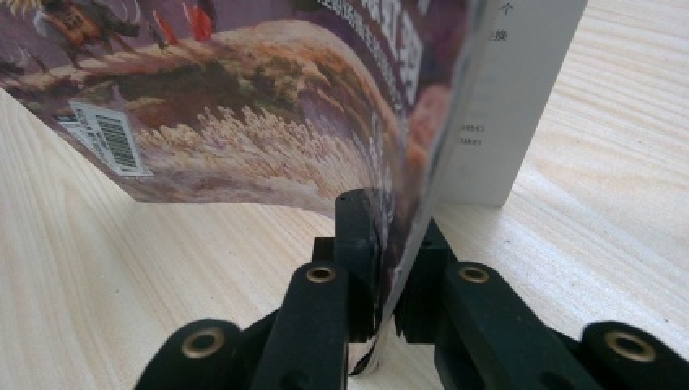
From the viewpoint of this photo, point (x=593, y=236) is 14.4 cm away.
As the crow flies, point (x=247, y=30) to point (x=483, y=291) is 7.4 cm.
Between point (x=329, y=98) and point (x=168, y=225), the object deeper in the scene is point (x=168, y=225).
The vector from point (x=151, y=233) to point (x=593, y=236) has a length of 20.3 cm.
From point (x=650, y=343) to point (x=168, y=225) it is 18.6 cm.
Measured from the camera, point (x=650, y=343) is 5.3 cm away.
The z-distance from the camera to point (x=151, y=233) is 17.8 cm.
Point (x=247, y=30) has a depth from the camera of 7.9 cm.
